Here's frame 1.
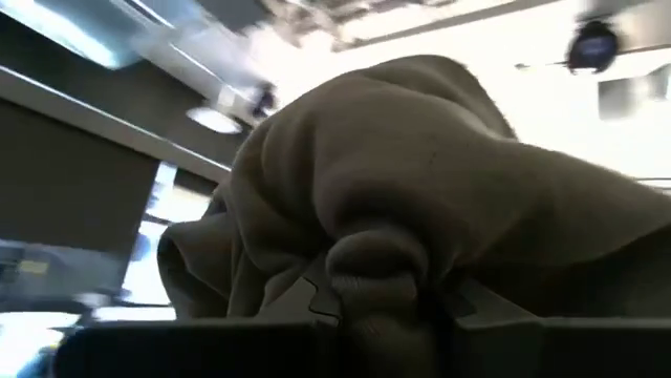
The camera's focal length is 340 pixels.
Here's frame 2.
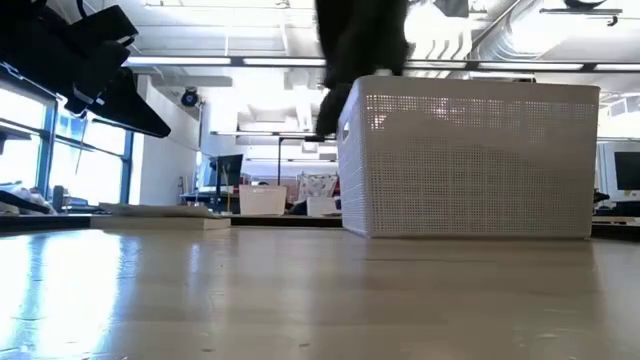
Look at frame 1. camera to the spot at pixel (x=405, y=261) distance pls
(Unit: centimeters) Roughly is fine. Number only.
7
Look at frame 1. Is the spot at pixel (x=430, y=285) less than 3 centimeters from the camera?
Nope.
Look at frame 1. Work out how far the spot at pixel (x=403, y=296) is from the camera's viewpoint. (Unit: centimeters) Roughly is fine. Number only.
7
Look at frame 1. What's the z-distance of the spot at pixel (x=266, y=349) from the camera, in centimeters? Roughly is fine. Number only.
4
